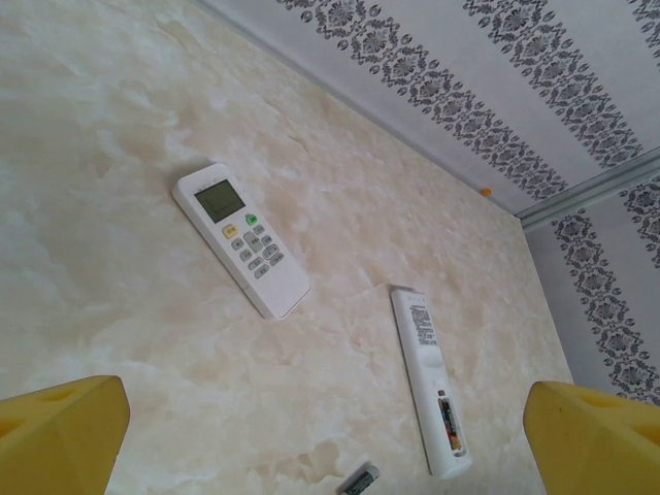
Measured from the camera, the spot at x=343, y=464 is 31 centimetres away.
The remote near x=428, y=376 is at a depth of 40 centimetres.
The distance from the spot at x=343, y=464 to the remote near x=428, y=376 is 13 centimetres.
